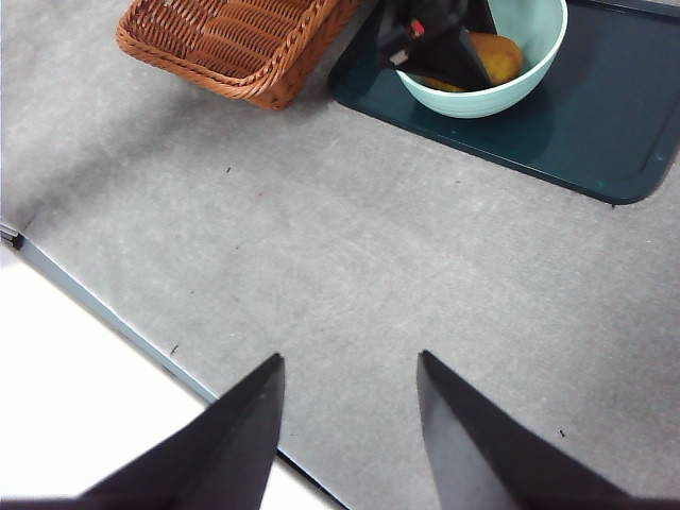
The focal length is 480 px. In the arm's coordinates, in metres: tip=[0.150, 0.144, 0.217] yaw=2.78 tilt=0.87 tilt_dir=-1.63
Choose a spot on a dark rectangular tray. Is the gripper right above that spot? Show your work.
Dark rectangular tray: pixel (596, 132)
Going straight down, the gripper lands at: (452, 436)
Error right in the image ≈ 0.117 m
Error up in the image ≈ 0.197 m
Image right, in the arm's axes = (cos(yaw), sin(yaw)) = (cos(2.78), sin(2.78)) = (-0.935, 0.354)
Image up, in the arm's axes = (-sin(yaw), cos(yaw)) = (-0.354, -0.935)
Move = error right · image right + error up · image up = 0.117 · (-0.935, 0.354) + 0.197 · (-0.354, -0.935) = (-0.179, -0.143) m
Goal = tip + move = (0.150, 0.144) + (-0.179, -0.143) = (-0.029, 0.001) m
Length of the move = √((-0.179)² + (-0.143)²) = 0.229 m
Lined up (within 0.02 m)? 0.229 ≥ 0.02, so no
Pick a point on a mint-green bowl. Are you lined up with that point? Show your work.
Mint-green bowl: pixel (534, 23)
Going straight down, the gripper lands at: (452, 436)
Error right in the image ≈ 0.088 m
Error up in the image ≈ 0.274 m
Image right, in the arm's axes = (cos(yaw), sin(yaw)) = (cos(2.78), sin(2.78)) = (-0.935, 0.354)
Image up, in the arm's axes = (-sin(yaw), cos(yaw)) = (-0.354, -0.935)
Move = error right · image right + error up · image up = 0.088 · (-0.935, 0.354) + 0.274 · (-0.354, -0.935) = (-0.179, -0.225) m
Goal = tip + move = (0.150, 0.144) + (-0.179, -0.225) = (-0.029, -0.081) m
Length of the move = √((-0.179)² + (-0.225)²) = 0.288 m
Lined up (within 0.02 m)? 0.288 ≥ 0.02, so no
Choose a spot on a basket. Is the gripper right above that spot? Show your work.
Basket: pixel (253, 50)
Going straight down, the gripper lands at: (452, 436)
Error right in the image ≈ -0.153 m
Error up in the image ≈ 0.343 m
Image right, in the arm's axes = (cos(yaw), sin(yaw)) = (cos(2.78), sin(2.78)) = (-0.935, 0.354)
Image up, in the arm's axes = (-sin(yaw), cos(yaw)) = (-0.354, -0.935)
Move = error right · image right + error up · image up = -0.153 · (-0.935, 0.354) + 0.343 · (-0.354, -0.935) = (0.022, -0.375) m
Goal = tip + move = (0.150, 0.144) + (0.022, -0.375) = (0.172, -0.231) m
Length of the move = √(0.022² + (-0.375)²) = 0.376 m
Lined up (within 0.02 m)? 0.376 ≥ 0.02, so no
